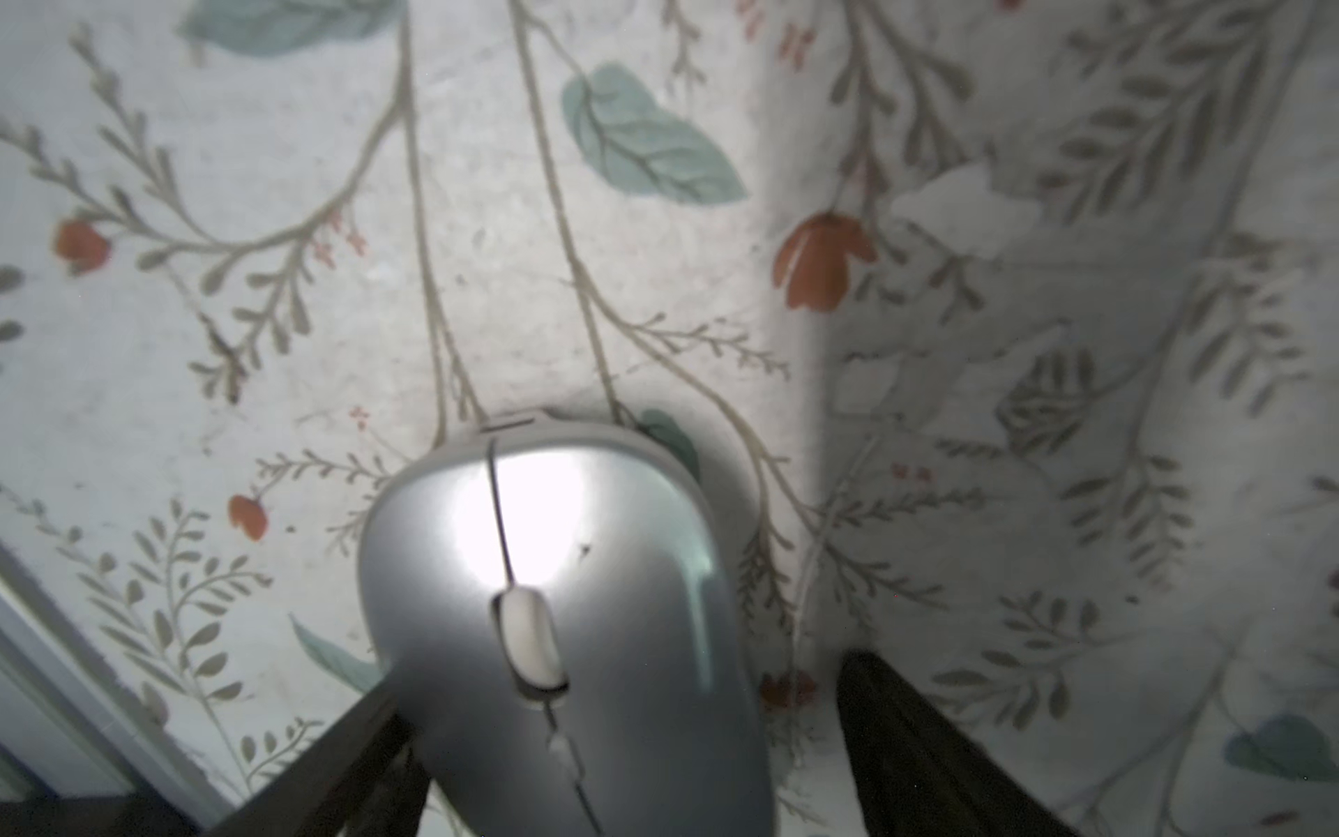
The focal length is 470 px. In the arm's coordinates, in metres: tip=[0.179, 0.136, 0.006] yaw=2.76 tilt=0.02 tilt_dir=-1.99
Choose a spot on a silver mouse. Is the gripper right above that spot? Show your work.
Silver mouse: at (523, 692)
Going straight down, the gripper lands at: (652, 678)
Gap right in the picture ≈ -0.020 m
Gap up in the picture ≈ 0.019 m (measured in the arm's xy plane; from this camera angle, the point appears below the landing spot)
Picture right, in the arm's axes = (cos(yaw), sin(yaw)) = (cos(2.76), sin(2.76)) = (-0.928, 0.372)
Picture up, in the arm's axes = (-sin(yaw), cos(yaw)) = (-0.372, -0.928)
Move = gap right · picture right + gap up · picture up = -0.020 · (-0.928, 0.372) + 0.019 · (-0.372, -0.928) = (0.011, -0.025) m
New position = tip + move = (0.179, 0.136) + (0.011, -0.025) = (0.190, 0.111) m
Distance to move = √(0.011² + (-0.025)²) = 0.027 m
Lined up (within 0.02 m)? 0.027 ≥ 0.02, so no
